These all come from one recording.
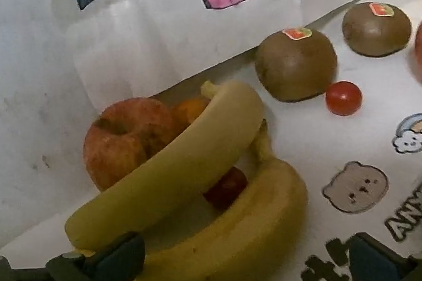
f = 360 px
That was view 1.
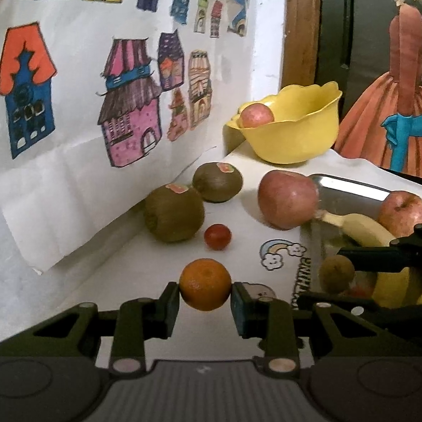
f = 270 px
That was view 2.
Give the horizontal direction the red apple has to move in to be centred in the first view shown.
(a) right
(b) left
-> (a)
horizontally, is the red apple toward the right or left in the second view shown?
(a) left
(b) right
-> (b)
